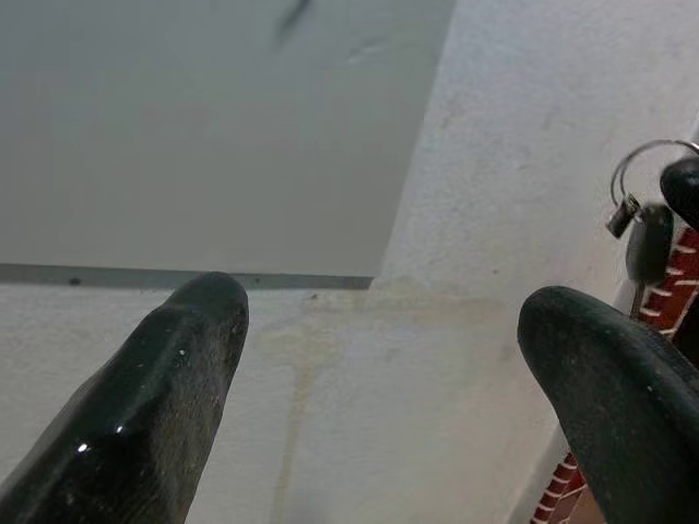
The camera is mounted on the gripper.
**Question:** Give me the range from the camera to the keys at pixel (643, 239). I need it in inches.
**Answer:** 7.1

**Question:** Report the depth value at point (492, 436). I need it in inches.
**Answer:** 16.2

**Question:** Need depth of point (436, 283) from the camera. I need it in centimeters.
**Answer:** 29.0

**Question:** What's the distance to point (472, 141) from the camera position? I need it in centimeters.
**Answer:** 25.3

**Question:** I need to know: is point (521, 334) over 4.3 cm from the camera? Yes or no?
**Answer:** Yes.

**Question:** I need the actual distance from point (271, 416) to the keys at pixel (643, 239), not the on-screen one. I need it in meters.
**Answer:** 0.219

